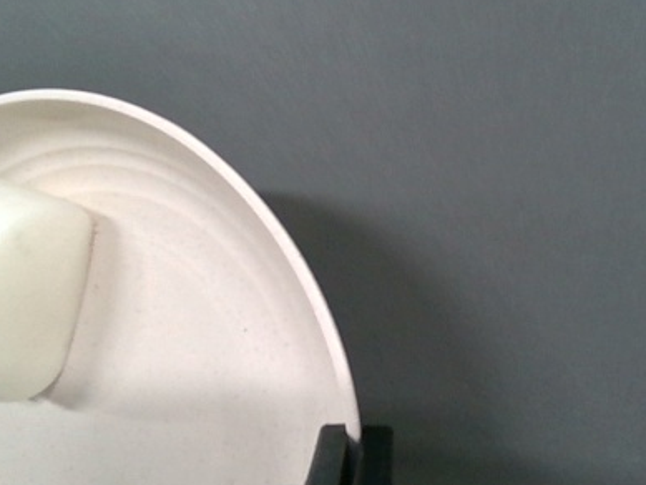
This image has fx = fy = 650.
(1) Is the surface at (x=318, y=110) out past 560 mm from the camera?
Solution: no
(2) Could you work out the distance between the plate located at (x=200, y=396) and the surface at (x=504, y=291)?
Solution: 102 mm
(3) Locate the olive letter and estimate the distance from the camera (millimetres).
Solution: not in the image
